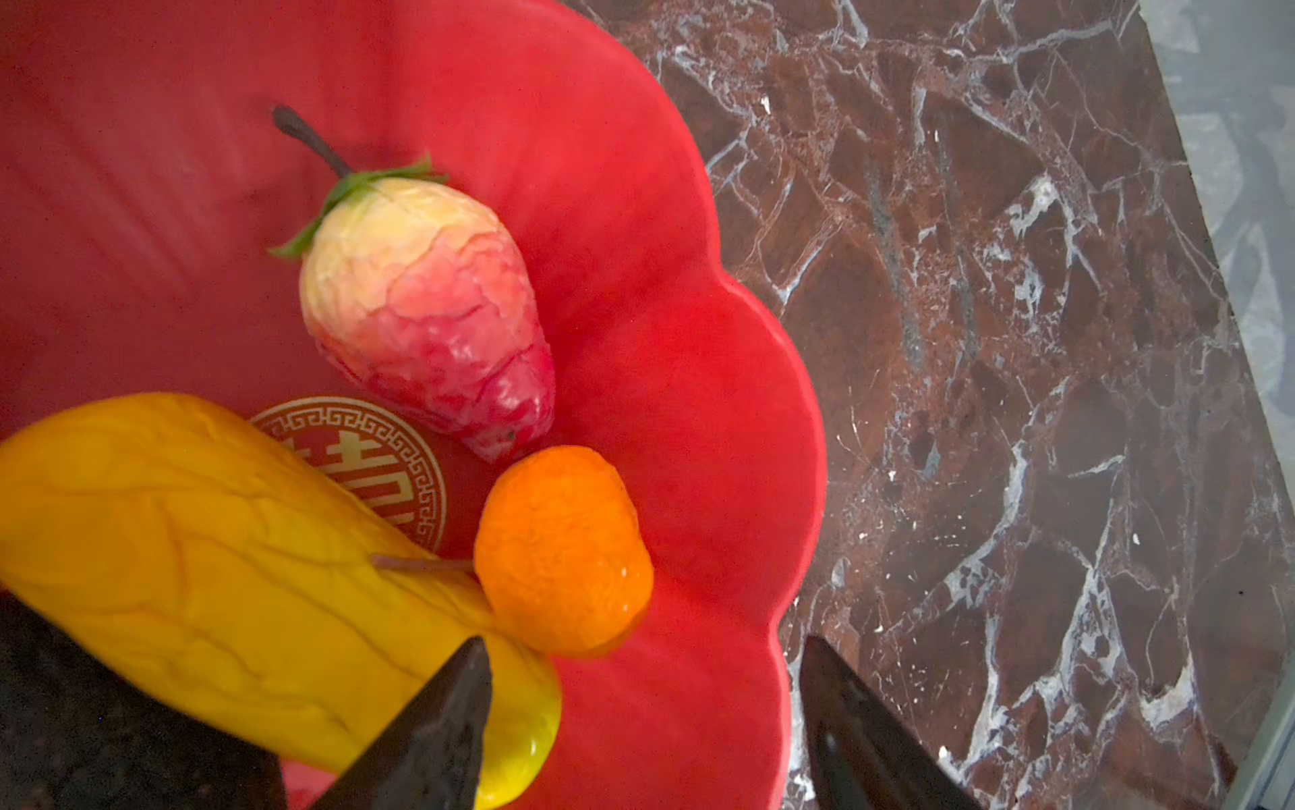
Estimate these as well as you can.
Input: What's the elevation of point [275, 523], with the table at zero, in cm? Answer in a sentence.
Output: Relative to the table, the height of point [275, 523] is 4.1 centimetres.
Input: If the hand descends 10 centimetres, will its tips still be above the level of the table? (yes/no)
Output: no
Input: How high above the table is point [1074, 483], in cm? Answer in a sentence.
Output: Measured up from the table, point [1074, 483] is at 0.0 centimetres.
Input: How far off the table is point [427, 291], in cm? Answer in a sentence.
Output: Point [427, 291] is 4.7 centimetres above the table.
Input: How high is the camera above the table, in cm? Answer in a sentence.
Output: The lens's height over the table is 15.1 centimetres.
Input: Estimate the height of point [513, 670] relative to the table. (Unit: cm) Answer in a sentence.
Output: Relative to the table, the height of point [513, 670] is 3.9 centimetres.
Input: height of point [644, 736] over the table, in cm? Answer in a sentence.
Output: Point [644, 736] is 3.1 centimetres above the table.
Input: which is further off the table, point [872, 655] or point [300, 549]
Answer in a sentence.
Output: Of point [872, 655] and point [300, 549], point [300, 549] is higher.
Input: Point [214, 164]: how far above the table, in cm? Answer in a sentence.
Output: Point [214, 164] is 1.7 centimetres above the table.
